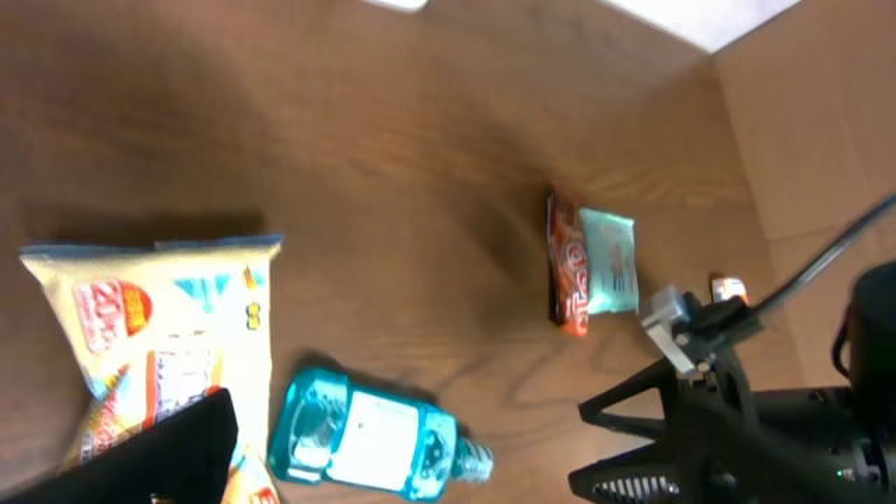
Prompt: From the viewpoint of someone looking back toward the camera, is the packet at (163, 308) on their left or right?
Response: right

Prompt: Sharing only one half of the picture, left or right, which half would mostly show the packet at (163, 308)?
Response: left

